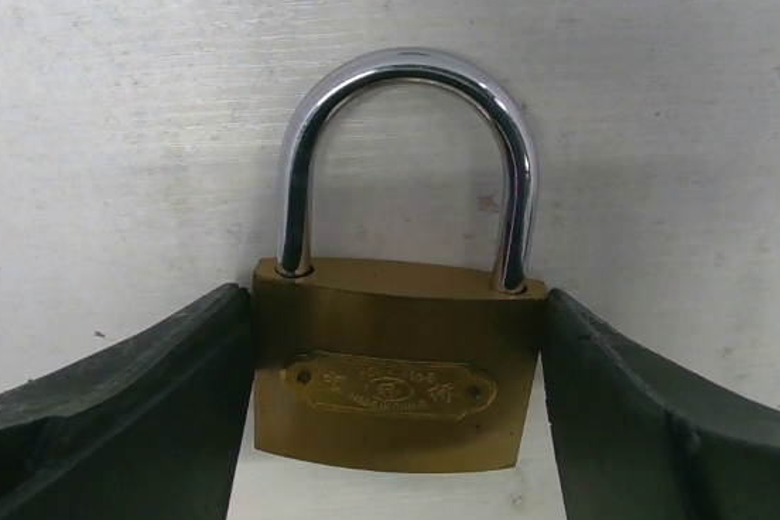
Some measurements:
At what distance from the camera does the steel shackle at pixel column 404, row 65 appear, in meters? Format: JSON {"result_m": 0.128}
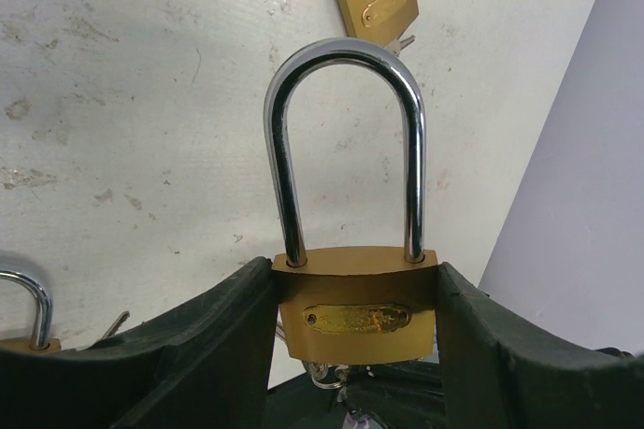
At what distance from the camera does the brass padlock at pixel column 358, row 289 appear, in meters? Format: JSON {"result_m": 0.125}
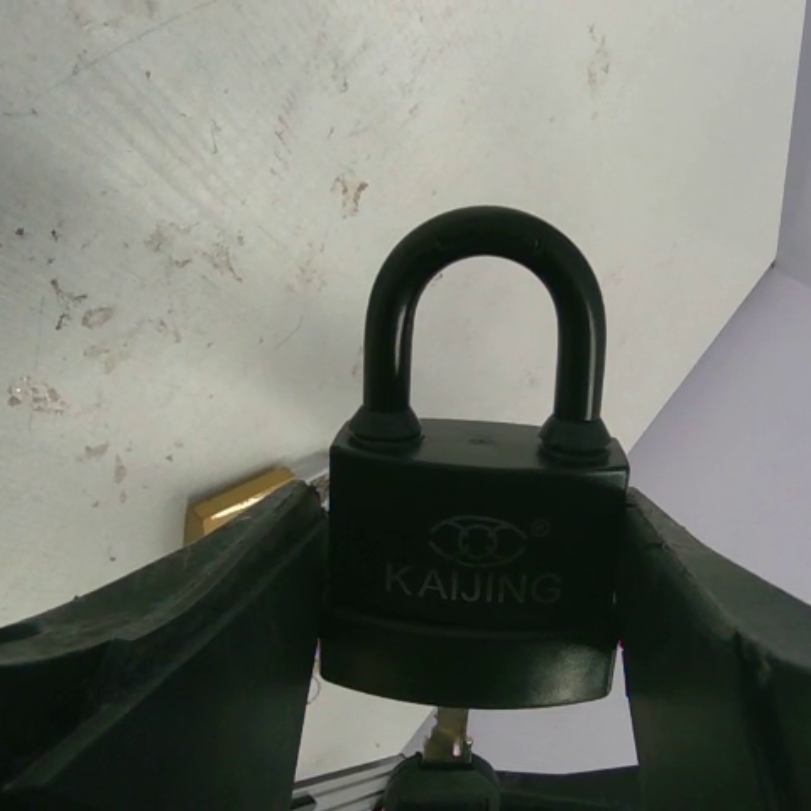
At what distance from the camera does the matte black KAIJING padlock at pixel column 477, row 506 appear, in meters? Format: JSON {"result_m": 0.120}
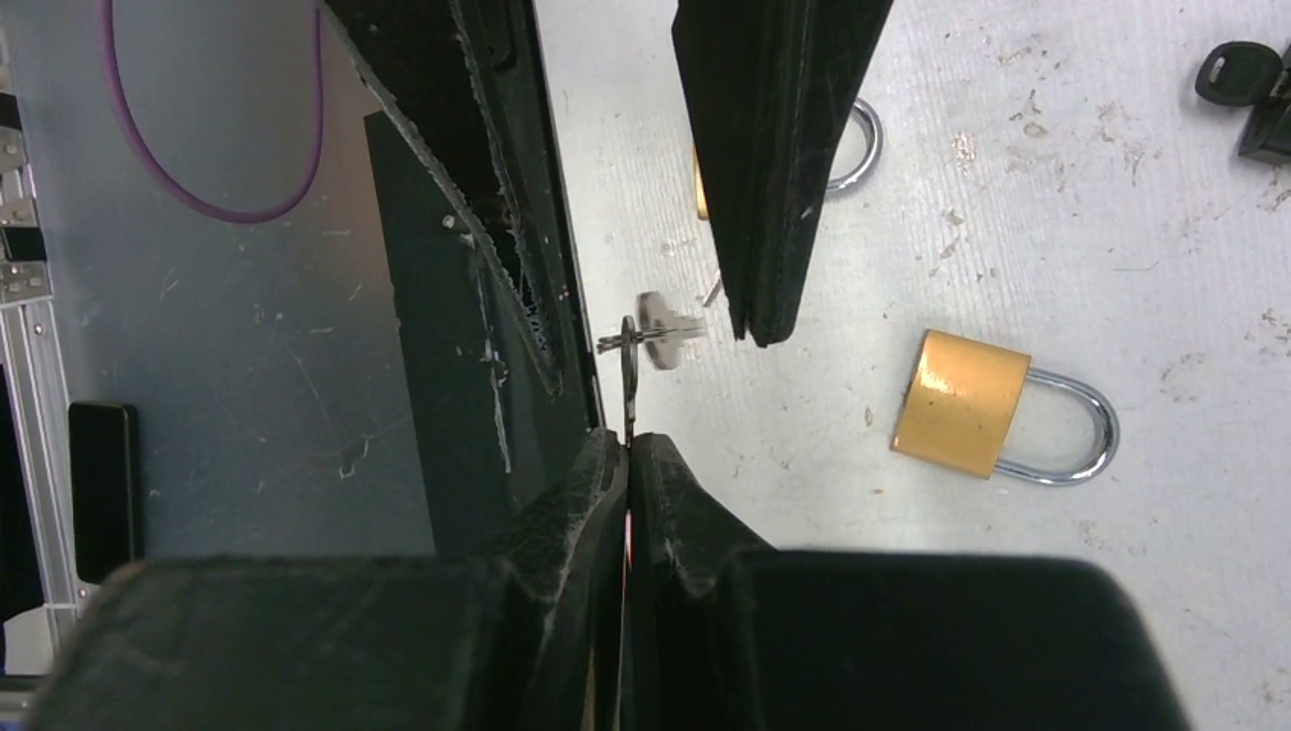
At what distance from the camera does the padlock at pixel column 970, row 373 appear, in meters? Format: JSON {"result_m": 0.336}
